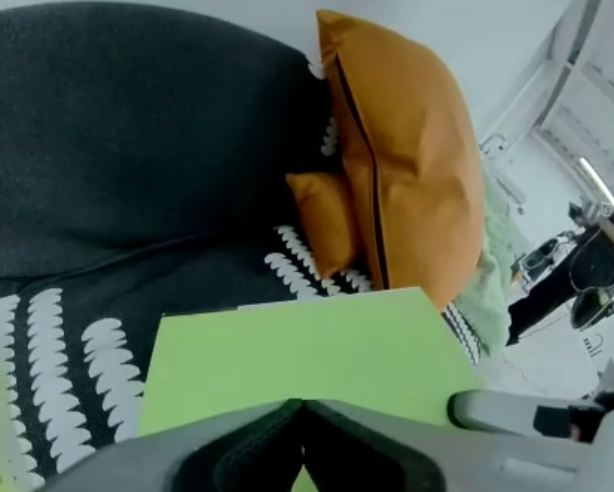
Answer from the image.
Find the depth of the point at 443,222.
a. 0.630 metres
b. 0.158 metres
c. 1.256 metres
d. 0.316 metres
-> d. 0.316 metres
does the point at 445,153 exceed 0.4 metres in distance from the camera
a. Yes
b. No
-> b. No
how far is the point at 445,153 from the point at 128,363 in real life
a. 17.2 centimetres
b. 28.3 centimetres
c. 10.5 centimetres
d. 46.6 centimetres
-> d. 46.6 centimetres
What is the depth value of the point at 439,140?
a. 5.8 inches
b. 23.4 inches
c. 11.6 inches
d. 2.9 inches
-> c. 11.6 inches
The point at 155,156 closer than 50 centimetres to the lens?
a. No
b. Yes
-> b. Yes
